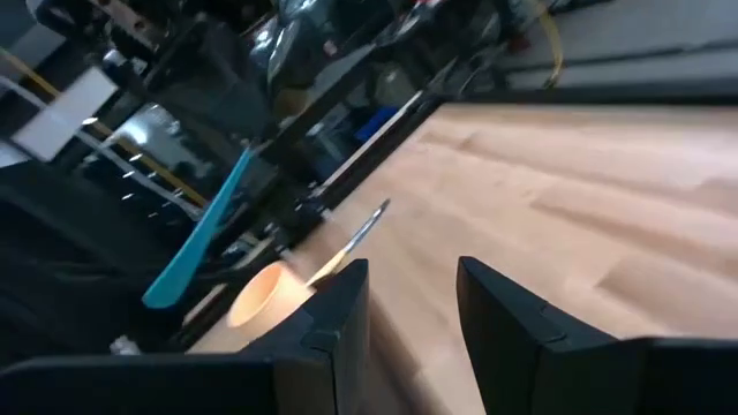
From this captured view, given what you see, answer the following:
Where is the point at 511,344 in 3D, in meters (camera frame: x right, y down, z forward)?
(0.025, 0.025, 0.069)

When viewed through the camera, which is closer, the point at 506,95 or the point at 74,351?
the point at 506,95

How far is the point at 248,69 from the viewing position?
0.872ft

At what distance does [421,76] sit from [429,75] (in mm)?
82

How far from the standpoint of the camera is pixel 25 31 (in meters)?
2.62

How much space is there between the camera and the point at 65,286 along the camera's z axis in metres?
0.62

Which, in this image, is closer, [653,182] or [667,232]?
[667,232]

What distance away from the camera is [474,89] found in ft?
2.10

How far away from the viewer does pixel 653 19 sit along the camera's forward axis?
2217 mm

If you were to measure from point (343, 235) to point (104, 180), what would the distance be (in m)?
3.26

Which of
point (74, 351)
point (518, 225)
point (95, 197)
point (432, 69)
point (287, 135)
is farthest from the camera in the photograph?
point (432, 69)

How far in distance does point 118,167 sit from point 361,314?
364.2 centimetres

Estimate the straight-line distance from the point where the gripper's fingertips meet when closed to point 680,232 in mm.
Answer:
243

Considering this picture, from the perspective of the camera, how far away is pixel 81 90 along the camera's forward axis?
284.9 cm

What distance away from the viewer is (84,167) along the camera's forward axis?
117.00 inches

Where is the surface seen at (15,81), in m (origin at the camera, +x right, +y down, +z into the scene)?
(-2.601, -0.915, 2.676)

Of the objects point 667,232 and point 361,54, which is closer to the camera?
point 667,232

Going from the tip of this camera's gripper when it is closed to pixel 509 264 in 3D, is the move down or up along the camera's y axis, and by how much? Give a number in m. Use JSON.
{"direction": "down", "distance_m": 0.032}

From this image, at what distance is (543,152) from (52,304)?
0.80 metres

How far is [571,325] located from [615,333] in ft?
0.70

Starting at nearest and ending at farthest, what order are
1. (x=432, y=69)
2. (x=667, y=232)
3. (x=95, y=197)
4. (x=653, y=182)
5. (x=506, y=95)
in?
(x=667, y=232), (x=653, y=182), (x=506, y=95), (x=95, y=197), (x=432, y=69)

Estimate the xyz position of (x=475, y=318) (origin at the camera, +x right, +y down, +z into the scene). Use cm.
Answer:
(2.3, 2.6, 8.7)

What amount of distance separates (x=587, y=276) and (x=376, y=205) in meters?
0.37

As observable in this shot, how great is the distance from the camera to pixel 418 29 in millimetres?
2398

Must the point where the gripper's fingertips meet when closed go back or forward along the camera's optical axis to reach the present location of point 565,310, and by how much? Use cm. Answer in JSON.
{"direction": "forward", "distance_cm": 15.8}

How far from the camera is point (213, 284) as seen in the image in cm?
69.9

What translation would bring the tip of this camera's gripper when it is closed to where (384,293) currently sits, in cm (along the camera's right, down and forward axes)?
(0.0, 7.9, 31.8)
